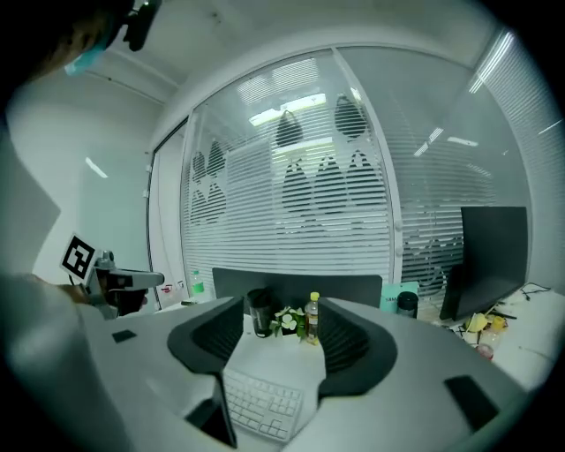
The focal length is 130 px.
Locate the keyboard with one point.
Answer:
(260,405)

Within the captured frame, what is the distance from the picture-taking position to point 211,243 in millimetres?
748

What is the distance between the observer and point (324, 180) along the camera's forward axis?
0.533 metres

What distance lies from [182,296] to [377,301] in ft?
6.381

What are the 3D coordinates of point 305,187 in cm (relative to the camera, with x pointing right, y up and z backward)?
(9.9, 17.7, -56.3)

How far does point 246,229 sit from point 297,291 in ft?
1.248

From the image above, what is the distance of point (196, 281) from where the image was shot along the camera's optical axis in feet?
2.097

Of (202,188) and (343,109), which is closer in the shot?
(343,109)

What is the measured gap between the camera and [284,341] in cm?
39.7

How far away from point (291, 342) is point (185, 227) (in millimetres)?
938

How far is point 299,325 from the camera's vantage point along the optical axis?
39.8 centimetres

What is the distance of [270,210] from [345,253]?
380mm

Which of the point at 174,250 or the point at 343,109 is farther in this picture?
the point at 174,250

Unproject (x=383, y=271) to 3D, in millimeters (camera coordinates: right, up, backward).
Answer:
(387, -168, -431)

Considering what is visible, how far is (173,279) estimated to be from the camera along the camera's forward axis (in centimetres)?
124.1

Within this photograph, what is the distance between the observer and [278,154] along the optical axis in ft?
1.993

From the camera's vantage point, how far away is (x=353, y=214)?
48.8 centimetres

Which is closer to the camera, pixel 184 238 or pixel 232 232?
pixel 232 232
